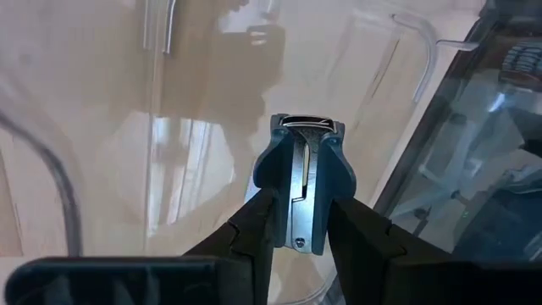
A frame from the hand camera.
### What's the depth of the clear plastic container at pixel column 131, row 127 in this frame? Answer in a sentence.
Relative to the camera, the clear plastic container at pixel column 131, row 127 sits at a depth of 12.2 cm.

